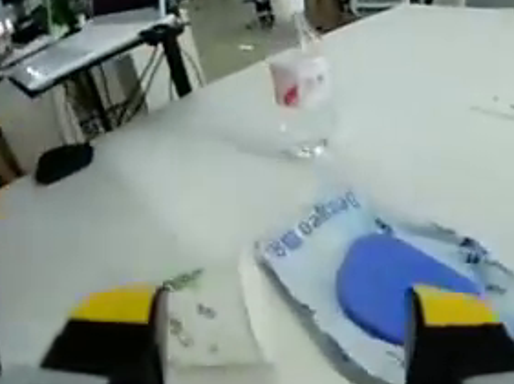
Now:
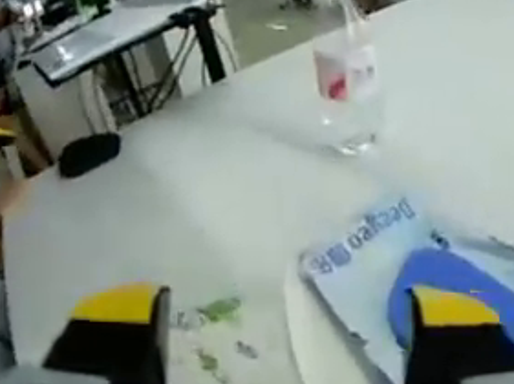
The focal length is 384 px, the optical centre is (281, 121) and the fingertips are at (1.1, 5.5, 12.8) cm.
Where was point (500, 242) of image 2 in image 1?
[440, 227]
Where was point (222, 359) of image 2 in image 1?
[185, 322]
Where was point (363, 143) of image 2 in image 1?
[316, 146]
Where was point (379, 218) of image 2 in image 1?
[328, 207]
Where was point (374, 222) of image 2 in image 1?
[323, 211]
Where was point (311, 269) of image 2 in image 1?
[267, 253]
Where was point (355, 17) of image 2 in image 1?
[307, 30]
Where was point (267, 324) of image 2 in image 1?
[225, 295]
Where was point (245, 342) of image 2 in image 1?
[205, 305]
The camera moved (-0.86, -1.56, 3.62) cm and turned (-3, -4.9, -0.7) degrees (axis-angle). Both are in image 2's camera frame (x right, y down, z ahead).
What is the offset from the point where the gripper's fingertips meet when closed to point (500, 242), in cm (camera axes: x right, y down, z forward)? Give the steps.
In image 1: (440, 227)
Lens distortion: too large to triangulate
Depth by eye ≈ 22.8 cm
Right of the camera ≈ 15.4 cm
Down from the camera ≈ 8.5 cm
From the fingertips = (right, down, depth) - fingertips = (15.4, 8.5, 22.8) - (1.1, 5.5, 12.8) = (14.3, 3.0, 10.0) cm
If I closed now, would that point be between the fingertips? no
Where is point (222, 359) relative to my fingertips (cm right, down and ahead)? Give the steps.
In image 1: (185, 322)
Lens distortion: too large to triangulate
Depth by eye ≈ 15.8 cm
Right of the camera ≈ -2.8 cm
Down from the camera ≈ 11.5 cm
From the fingertips = (right, down, depth) - fingertips = (-2.8, 11.5, 15.8) - (1.1, 5.5, 12.8) = (-3.9, 6.0, 3.0) cm
If I closed now, would that point be between the fingertips? no
